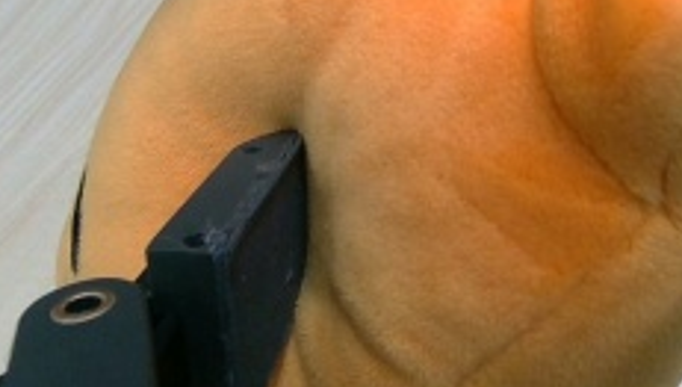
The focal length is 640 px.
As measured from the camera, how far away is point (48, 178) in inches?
9.55

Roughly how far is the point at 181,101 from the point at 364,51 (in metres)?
0.029

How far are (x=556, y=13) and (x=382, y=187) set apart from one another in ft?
0.097

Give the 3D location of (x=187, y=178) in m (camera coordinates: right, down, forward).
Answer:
(-0.022, -0.002, 0.098)

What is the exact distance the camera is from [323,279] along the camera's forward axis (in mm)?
89

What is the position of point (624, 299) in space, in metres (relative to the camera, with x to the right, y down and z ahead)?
(0.033, 0.012, 0.071)

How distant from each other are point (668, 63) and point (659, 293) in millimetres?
28

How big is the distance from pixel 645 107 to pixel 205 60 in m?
0.060

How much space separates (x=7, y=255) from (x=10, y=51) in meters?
0.120

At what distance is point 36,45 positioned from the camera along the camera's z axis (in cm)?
30.1

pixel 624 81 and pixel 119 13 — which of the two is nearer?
pixel 624 81

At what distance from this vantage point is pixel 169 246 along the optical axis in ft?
0.227

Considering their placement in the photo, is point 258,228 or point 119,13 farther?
point 119,13

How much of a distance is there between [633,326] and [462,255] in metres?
0.022

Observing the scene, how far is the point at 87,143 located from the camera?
25.0 cm

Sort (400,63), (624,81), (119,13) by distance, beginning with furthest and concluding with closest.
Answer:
(119,13), (400,63), (624,81)

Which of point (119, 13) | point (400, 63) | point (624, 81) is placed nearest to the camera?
point (624, 81)

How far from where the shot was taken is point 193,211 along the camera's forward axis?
0.247 ft

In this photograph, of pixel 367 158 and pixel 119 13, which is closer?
pixel 367 158

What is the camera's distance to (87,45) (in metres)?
0.291

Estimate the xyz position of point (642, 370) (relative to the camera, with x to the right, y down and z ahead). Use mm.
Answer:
(36, 22, 75)

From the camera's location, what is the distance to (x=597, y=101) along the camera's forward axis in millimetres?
66

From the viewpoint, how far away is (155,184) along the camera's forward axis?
3.97 inches
